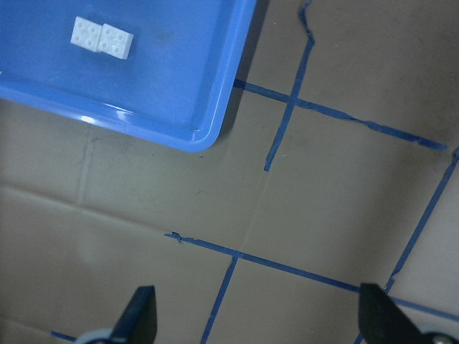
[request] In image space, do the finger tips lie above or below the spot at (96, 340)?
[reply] Above
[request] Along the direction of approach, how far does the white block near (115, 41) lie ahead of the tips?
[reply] ~10.5 inches
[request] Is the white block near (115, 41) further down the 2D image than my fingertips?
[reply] No
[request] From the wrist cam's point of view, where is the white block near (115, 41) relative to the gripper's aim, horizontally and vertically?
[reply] Left 6.0 inches, then up 7.4 inches
